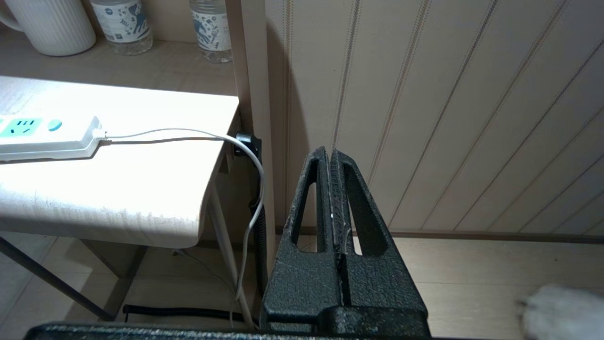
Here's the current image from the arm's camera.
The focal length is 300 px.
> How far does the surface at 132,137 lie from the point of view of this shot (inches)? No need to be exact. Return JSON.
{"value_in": 14}
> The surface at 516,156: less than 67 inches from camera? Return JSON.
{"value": true}
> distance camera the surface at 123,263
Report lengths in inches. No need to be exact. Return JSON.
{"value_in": 39}
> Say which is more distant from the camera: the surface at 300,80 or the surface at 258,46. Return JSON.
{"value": "surface at 300,80"}
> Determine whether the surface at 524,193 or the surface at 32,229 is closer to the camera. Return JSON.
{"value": "surface at 32,229"}
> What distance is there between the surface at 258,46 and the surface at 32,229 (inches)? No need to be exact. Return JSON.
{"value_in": 14}
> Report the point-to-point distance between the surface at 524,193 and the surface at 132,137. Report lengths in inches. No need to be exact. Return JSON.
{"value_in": 44}
